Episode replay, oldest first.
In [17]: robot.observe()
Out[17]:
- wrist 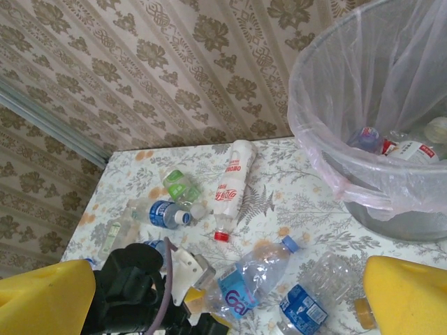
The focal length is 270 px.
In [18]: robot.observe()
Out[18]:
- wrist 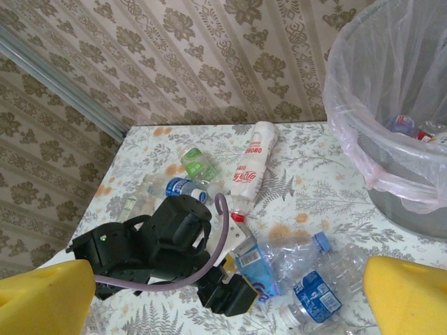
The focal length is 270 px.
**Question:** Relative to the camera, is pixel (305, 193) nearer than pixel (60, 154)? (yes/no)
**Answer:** Yes

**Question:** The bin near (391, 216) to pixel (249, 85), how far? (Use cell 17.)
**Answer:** Roughly 14.7 inches

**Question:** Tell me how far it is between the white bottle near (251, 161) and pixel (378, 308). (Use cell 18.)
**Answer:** Roughly 19.9 inches

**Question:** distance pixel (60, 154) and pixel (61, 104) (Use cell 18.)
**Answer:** Roughly 6.1 inches

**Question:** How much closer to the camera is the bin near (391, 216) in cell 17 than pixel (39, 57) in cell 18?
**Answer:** 18.1 inches

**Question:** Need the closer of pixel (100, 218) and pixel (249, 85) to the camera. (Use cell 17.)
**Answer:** Pixel (249, 85)

